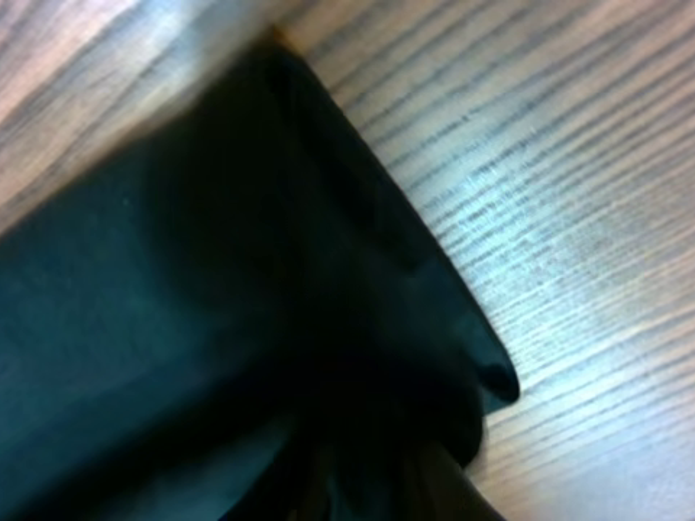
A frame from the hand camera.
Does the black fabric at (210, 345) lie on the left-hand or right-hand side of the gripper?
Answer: left
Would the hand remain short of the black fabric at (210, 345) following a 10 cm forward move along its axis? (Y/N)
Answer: N
